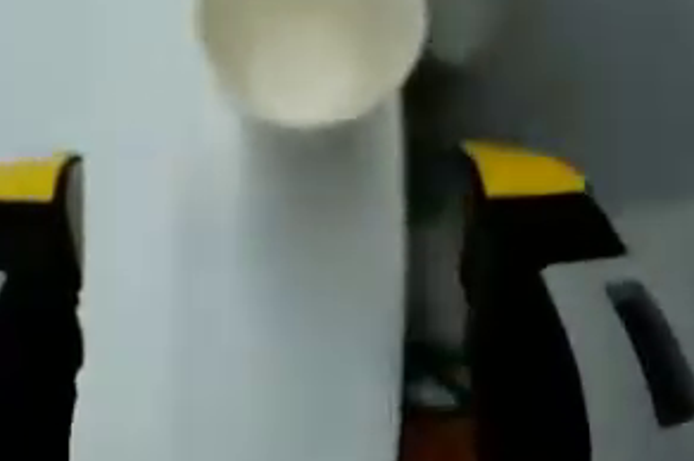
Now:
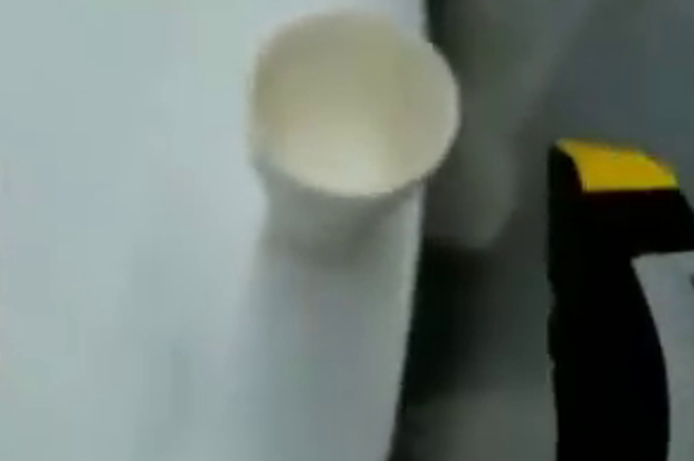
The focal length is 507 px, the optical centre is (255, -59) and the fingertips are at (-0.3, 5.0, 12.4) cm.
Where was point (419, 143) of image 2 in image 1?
[389, 52]
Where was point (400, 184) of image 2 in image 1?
[374, 100]
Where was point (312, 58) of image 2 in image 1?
out of view
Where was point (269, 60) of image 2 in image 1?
out of view
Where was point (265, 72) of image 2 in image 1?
[213, 2]
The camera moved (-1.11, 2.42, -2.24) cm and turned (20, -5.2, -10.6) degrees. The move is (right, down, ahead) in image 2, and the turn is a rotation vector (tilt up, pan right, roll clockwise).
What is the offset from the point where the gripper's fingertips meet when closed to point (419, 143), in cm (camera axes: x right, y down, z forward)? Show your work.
Match in image 1: (389, 52)
Lens distortion: too large to triangulate
Depth: about 15.8 cm
Right of the camera: about 5.6 cm
Down from the camera: about 6.9 cm
From the fingertips = (right, down, depth) - fingertips = (5.6, 6.9, 15.8) - (-0.3, 5.0, 12.4) = (5.9, 1.9, 3.4) cm
Between the fingers? no
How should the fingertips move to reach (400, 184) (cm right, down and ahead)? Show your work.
Match in image 1: (374, 100)
Lens distortion: too large to triangulate
Depth: about 13.9 cm
Right of the camera: about 4.5 cm
Down from the camera: about 7.5 cm
From the fingertips = (right, down, depth) - fingertips = (4.5, 7.5, 13.9) - (-0.3, 5.0, 12.4) = (4.8, 2.5, 1.5) cm
Between the fingers? no
